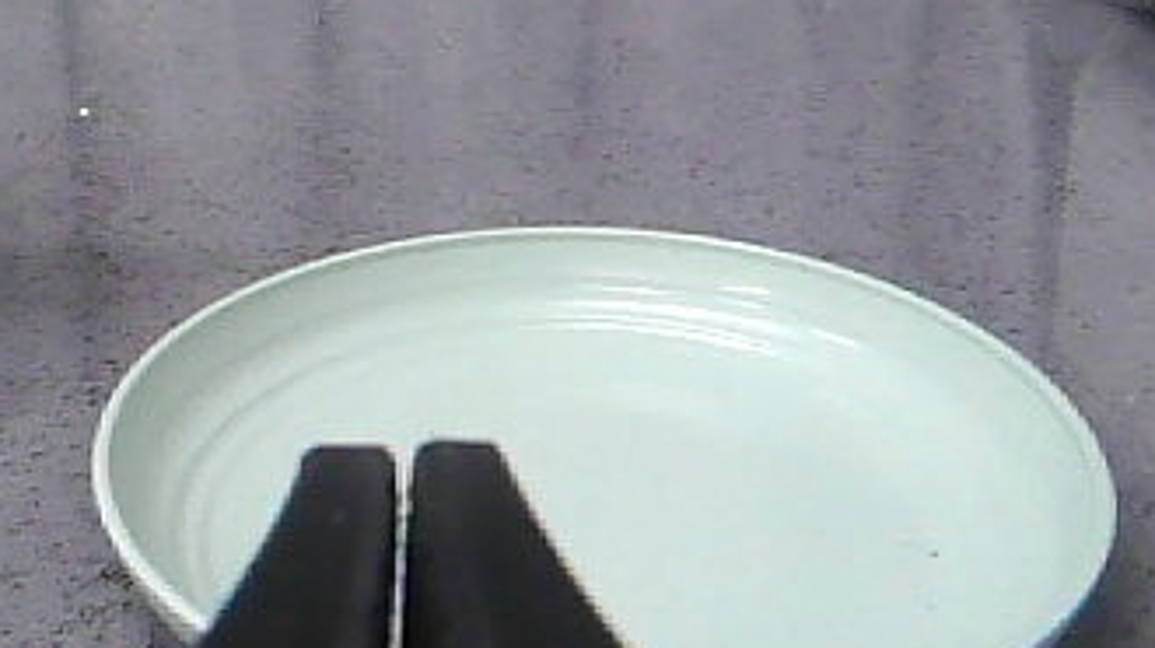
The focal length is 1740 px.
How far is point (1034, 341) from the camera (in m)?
0.45
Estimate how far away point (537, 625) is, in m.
0.09
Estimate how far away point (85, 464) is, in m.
0.40
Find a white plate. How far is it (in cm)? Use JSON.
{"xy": [838, 516], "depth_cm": 35.4}
